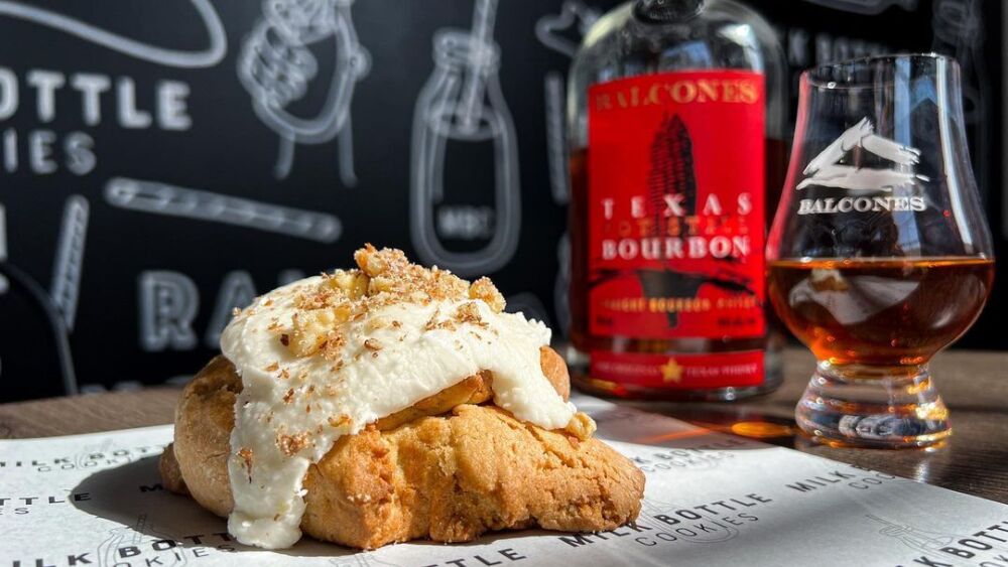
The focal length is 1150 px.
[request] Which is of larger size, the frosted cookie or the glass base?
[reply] The frosted cookie, at its longest.
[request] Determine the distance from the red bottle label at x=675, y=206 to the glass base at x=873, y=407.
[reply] Somewhere around 103 mm.
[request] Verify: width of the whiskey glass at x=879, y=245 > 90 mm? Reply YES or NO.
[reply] NO
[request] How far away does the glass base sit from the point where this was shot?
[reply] Around 324 mm.
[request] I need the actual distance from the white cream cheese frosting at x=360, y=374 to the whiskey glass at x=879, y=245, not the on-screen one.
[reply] I'd say 149 mm.
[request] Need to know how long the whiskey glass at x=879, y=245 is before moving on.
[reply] Roughly 108 mm.
